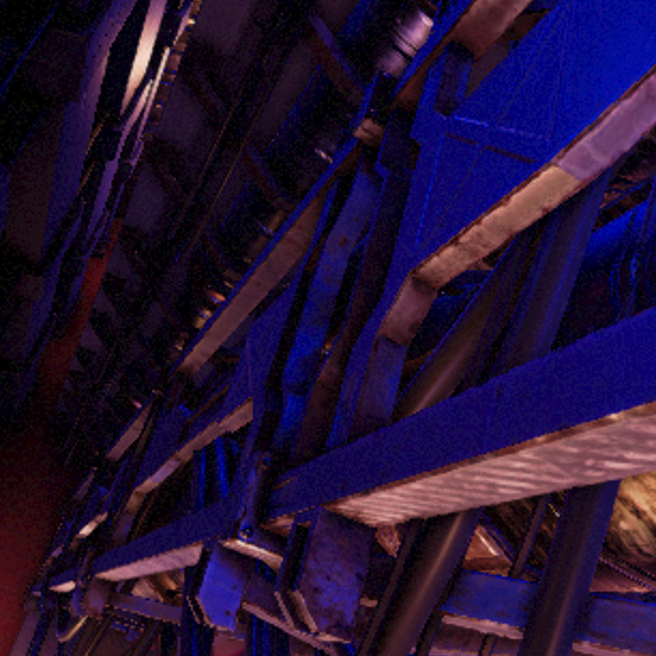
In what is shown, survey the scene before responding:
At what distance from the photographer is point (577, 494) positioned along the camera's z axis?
5.99 feet

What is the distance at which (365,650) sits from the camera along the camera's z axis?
5.96 ft

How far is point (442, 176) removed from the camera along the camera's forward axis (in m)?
2.43

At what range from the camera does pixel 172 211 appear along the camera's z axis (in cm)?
877

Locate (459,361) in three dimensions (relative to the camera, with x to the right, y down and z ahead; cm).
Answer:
(48, 13, 250)

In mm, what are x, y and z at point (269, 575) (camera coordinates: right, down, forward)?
(-400, 1684, 4572)

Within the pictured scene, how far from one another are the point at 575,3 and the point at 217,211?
6.82 meters

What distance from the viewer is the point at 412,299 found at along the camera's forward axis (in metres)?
2.35

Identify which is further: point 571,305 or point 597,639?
point 571,305

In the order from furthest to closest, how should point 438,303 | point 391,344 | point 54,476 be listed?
point 54,476, point 438,303, point 391,344

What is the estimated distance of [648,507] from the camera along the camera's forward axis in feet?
6.60

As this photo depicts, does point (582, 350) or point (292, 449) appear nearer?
point (582, 350)

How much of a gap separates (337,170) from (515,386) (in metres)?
2.82

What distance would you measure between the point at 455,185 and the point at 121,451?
9557mm

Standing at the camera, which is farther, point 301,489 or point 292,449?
point 292,449

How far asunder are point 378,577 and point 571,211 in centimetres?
120

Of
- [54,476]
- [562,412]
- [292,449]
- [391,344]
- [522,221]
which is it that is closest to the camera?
[562,412]

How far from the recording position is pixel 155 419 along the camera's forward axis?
7.39 metres

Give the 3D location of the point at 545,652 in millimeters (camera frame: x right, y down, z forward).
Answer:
(549, 824, 1710)

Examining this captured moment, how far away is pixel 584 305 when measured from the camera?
7.07 ft

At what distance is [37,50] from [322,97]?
2662 millimetres

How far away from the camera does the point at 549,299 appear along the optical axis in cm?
190

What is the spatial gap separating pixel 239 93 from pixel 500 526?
375 centimetres
